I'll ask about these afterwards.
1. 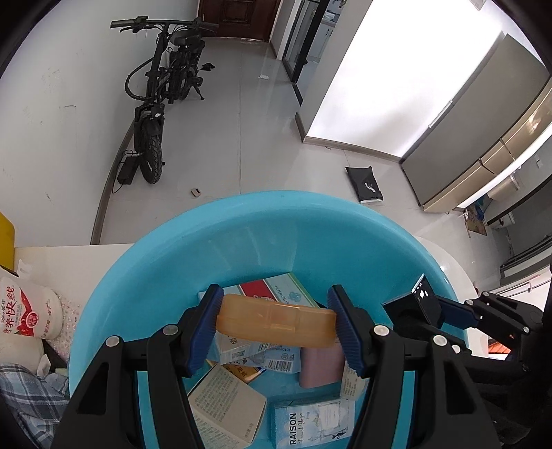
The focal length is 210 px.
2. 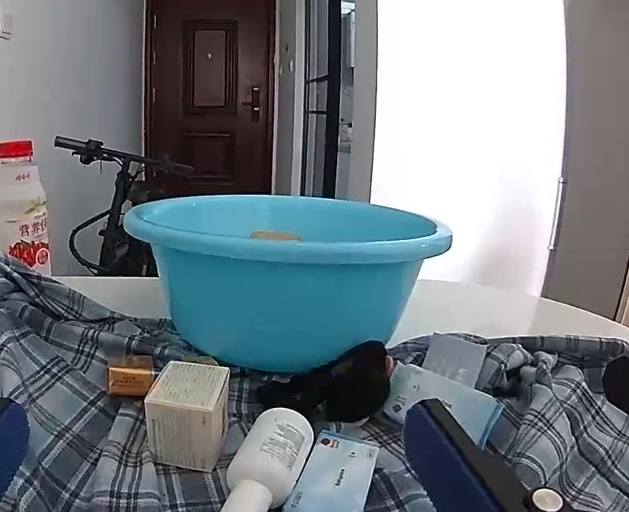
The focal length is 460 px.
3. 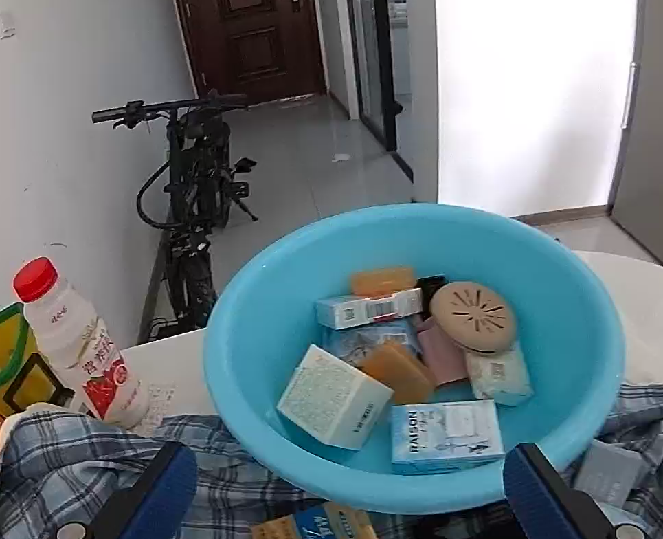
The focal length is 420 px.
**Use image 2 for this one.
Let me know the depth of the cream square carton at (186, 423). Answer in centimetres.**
About 24.6cm

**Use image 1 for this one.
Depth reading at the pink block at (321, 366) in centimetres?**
About 17.1cm

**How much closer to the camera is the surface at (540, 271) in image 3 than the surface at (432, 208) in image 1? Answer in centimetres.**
107.5cm

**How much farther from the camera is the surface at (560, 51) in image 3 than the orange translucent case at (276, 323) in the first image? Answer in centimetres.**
122.9cm

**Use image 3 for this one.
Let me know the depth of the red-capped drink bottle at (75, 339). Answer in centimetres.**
About 30.6cm

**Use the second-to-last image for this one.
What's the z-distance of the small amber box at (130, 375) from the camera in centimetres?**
About 29.3cm

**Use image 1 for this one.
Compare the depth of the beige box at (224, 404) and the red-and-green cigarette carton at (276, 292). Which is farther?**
The red-and-green cigarette carton

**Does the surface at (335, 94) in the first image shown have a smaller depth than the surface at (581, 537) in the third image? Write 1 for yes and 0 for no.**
0

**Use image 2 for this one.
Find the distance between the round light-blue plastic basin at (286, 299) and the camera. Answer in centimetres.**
About 32.1cm

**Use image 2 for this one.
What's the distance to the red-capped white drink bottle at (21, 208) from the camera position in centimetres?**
About 40.5cm

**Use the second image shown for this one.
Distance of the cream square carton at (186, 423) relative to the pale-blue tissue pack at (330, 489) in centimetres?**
About 9.2cm

